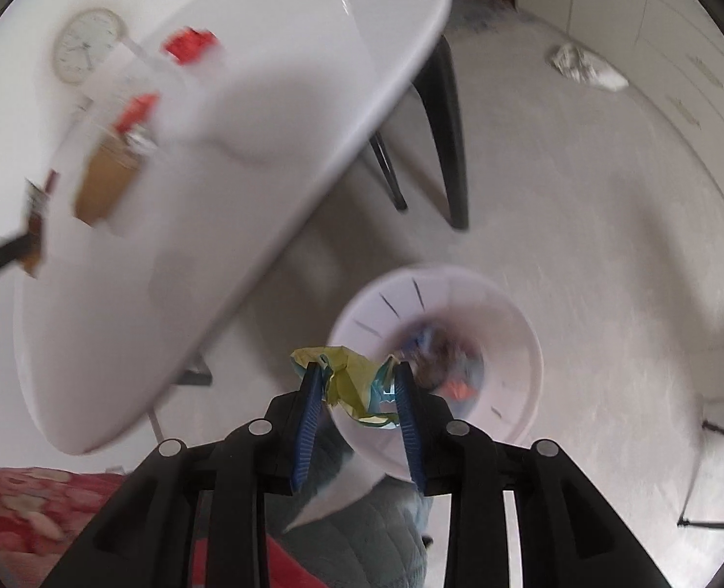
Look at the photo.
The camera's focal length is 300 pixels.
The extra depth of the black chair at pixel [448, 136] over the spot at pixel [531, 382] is 0.158 m.
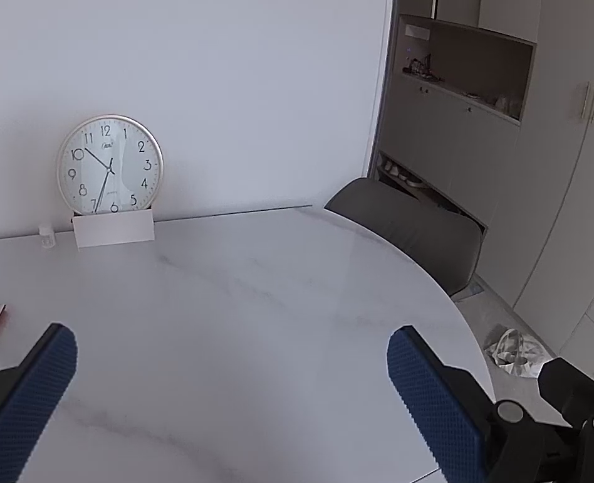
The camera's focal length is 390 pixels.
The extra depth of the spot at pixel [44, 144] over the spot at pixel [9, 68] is 0.128 m.
